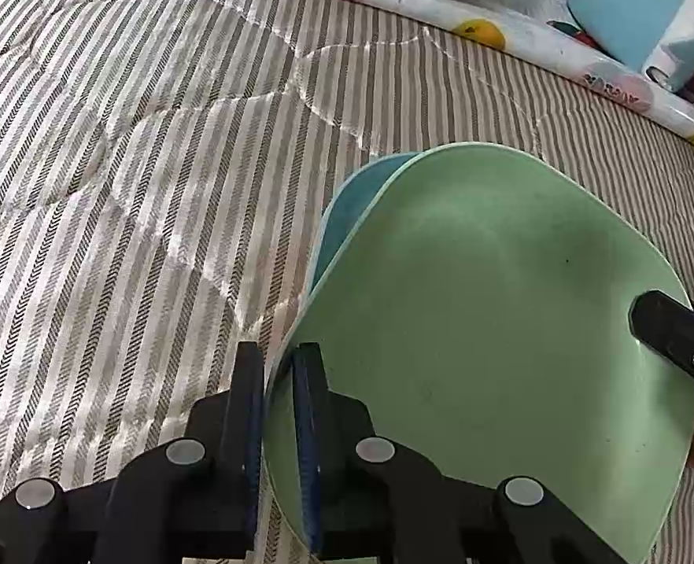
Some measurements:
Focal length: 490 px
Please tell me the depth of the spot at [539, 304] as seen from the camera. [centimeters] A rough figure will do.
17 cm
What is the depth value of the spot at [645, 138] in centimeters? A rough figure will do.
33 cm
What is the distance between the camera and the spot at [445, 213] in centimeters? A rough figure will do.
16 cm
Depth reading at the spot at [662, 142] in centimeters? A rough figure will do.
34 cm
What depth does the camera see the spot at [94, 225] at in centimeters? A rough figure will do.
18 cm
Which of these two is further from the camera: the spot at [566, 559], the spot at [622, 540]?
the spot at [622, 540]
